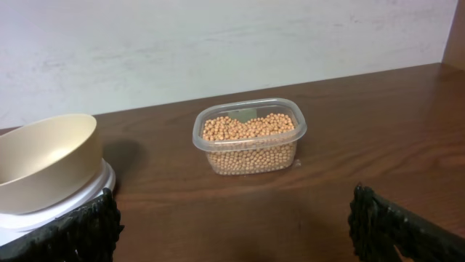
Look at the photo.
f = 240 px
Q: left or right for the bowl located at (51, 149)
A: left
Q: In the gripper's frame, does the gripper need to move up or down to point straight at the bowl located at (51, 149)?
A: down
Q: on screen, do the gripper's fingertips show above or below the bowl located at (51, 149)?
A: below
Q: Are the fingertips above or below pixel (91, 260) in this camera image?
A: above
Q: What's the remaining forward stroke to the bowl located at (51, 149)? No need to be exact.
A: 10 inches
